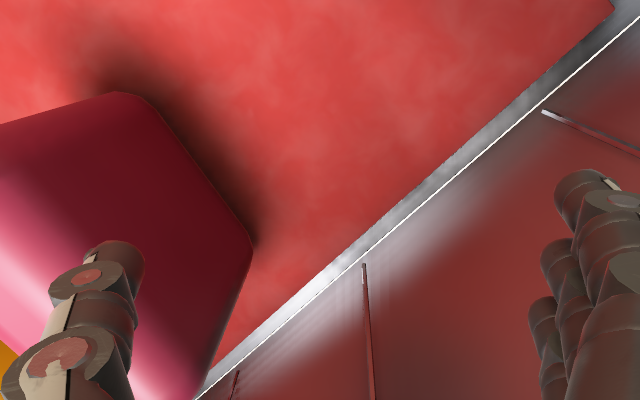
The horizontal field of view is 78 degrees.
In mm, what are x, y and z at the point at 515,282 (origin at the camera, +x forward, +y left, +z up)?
(244, -121, -51)

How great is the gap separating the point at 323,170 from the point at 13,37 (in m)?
0.311

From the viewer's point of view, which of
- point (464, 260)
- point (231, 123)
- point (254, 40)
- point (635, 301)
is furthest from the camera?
point (231, 123)

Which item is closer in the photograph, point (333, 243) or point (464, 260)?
point (464, 260)

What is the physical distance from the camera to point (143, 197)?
0.953 ft

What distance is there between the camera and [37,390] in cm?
7.6

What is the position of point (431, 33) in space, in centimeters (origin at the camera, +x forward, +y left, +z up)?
(34.0, -9.6, 14.3)

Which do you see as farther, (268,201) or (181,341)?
(268,201)

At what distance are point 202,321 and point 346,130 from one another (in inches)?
8.33

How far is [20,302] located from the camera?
21.4 cm

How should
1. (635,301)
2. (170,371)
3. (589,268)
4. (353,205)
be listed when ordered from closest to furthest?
(635,301) < (589,268) < (170,371) < (353,205)

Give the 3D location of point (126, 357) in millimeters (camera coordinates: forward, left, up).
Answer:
(97, 48, -39)

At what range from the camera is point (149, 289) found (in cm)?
25.4

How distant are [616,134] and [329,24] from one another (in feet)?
0.760

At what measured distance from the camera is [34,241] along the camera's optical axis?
212 mm

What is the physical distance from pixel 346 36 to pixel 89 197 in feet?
0.787

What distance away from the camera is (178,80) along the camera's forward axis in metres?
0.370

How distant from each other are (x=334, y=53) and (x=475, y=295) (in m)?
0.232

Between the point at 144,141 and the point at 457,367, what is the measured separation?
28.4 cm

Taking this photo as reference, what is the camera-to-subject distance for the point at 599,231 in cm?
8.6

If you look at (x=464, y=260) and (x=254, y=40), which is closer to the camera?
(x=464, y=260)

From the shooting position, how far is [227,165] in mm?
401

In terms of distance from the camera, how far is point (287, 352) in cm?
42.9
